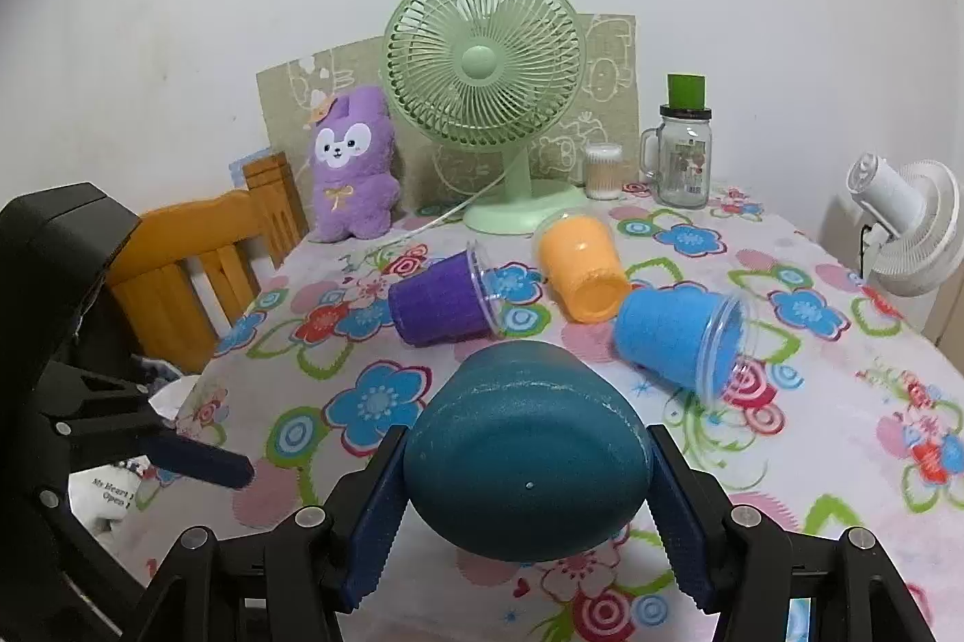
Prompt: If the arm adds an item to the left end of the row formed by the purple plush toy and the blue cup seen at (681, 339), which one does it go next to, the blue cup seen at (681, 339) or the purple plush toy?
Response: the purple plush toy

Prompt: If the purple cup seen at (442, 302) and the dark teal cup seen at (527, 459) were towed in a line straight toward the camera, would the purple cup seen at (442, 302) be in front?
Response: no

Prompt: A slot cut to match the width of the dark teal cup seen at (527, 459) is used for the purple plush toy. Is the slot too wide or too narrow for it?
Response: too narrow

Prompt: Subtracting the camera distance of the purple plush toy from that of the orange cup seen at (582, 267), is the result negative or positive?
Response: negative

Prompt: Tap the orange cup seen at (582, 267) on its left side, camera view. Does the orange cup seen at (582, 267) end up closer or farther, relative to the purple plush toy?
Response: farther

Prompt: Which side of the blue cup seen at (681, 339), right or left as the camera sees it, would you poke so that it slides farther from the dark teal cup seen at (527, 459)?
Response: left

